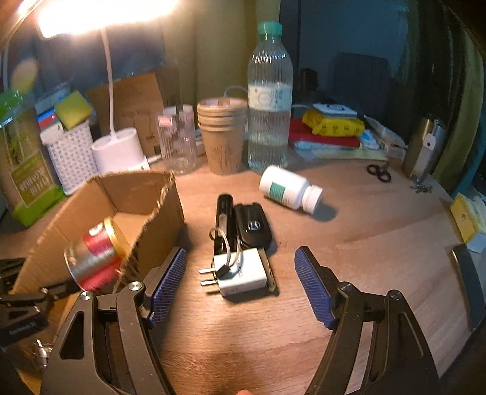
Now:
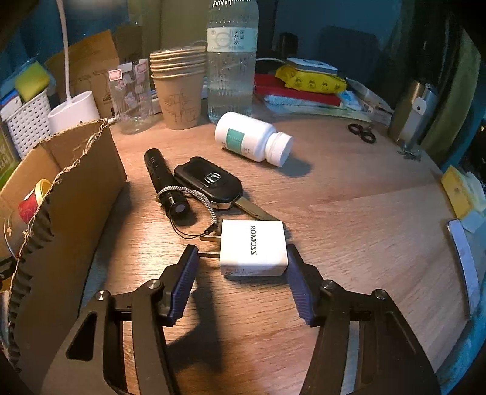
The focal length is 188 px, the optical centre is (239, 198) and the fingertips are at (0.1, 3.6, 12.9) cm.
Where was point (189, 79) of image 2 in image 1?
[234, 132]
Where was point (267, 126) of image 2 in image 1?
[303, 181]
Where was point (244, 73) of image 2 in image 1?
[281, 128]
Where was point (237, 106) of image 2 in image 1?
[273, 155]
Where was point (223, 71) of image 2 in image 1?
[264, 126]
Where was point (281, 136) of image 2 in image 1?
[315, 189]
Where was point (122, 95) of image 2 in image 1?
[171, 140]
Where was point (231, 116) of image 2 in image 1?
[273, 170]
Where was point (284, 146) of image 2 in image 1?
[317, 197]
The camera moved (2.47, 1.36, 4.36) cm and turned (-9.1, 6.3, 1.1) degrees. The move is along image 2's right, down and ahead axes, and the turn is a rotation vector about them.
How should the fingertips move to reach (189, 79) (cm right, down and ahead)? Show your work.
Match in image 1: (234, 132)
Lens distortion: too large to triangulate
Depth by eye ≈ 18.6 cm
Right of the camera ≈ -6.1 cm
Down from the camera ≈ -14.3 cm
Offset = (right, down, depth) - fingertips = (-6.1, -14.3, 18.6) - (0.1, 3.6, 12.9) = (-6.2, -17.9, 5.7) cm
If I closed now, would that point be between the fingertips? no
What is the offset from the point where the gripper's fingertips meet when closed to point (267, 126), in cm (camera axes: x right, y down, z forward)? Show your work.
Match in image 1: (303, 181)
Lens distortion: too large to triangulate
Depth by eye ≈ 17.3 cm
Right of the camera ≈ 2.7 cm
Down from the camera ≈ -7.1 cm
Offset = (right, down, depth) - fingertips = (2.7, -7.1, 17.3) - (0.1, 3.6, 12.9) = (2.6, -10.7, 4.4) cm
If I closed now, would that point be between the fingertips? no
